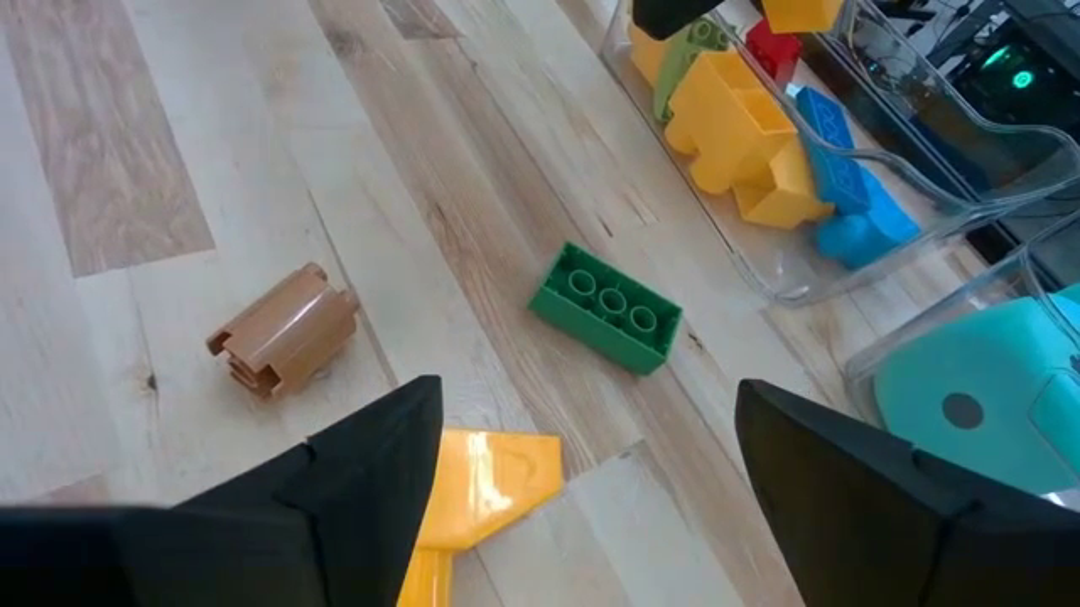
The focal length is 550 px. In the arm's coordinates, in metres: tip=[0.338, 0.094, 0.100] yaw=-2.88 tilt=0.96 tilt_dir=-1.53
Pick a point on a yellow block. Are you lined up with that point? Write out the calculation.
Yellow block: pixel (483, 481)
Going straight down, the gripper lands at: (493, 496)
Offset right in the picture ~ -0.003 m
Offset up in the picture ~ 0.004 m
Picture right, in the arm's axes = (cos(yaw), sin(yaw)) = (cos(-2.88), sin(-2.88)) = (-0.966, -0.259)
Picture up, in the arm's axes = (-sin(yaw), cos(yaw)) = (0.259, -0.966)
Move = offset right * picture right + offset up * picture up = -0.003 * (-0.966, -0.259) + 0.004 * (0.259, -0.966) = (0.004, -0.003) m
New position = tip + move = (0.338, 0.094) + (0.004, -0.003) = (0.342, 0.091) m
Length of the move = sqrt(0.004**2 + (-0.003)**2) = 0.005 m
Lined up (within 0.02 m)? 0.005 < 0.02, so yes
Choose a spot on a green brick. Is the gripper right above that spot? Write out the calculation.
Green brick: pixel (608, 307)
Going straight down, the gripper lands at: (493, 496)
Offset right in the picture ~ 0.055 m
Offset up in the picture ~ 0.094 m
Picture right, in the arm's axes = (cos(yaw), sin(yaw)) = (cos(-2.88), sin(-2.88)) = (-0.966, -0.259)
Picture up, in the arm's axes = (-sin(yaw), cos(yaw)) = (0.259, -0.966)
Move = offset right * picture right + offset up * picture up = 0.055 * (-0.966, -0.259) + 0.094 * (0.259, -0.966) = (-0.029, -0.105) m
New position = tip + move = (0.338, 0.094) + (-0.029, -0.105) = (0.309, -0.011) m
Length of the move = sqrt((-0.029)**2 + (-0.105)**2) = 0.109 m
Lined up (within 0.02 m)? 0.109 >= 0.02, so no
